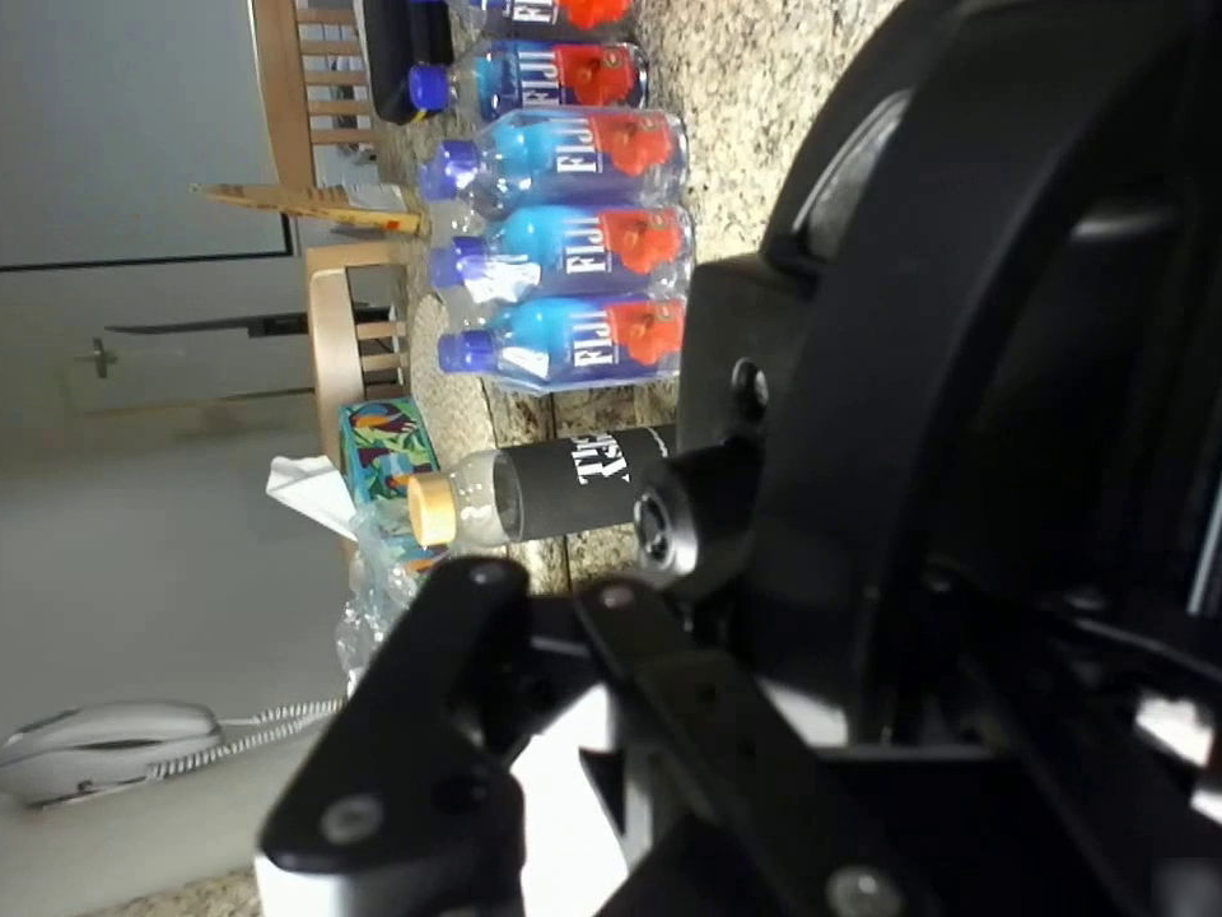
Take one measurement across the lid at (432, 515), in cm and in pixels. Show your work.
Real size ≈ 5.0 cm
Opposite edges: (427, 472), (437, 544)
Apparent size = √((437 - 427)² + (544 - 472)²) = 73 px
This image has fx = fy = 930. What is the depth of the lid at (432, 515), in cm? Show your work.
Distance from the camera = focal length · real size / apparent size = 930 · 5.0 / 73 = 63.7 cm
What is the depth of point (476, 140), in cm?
63.8
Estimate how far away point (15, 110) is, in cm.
327.3
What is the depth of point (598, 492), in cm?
66.3
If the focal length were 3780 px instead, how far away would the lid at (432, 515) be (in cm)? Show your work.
Distance from the camera = focal length · real size / apparent size = 3780 · 5.0 / 73 = 258.9 cm
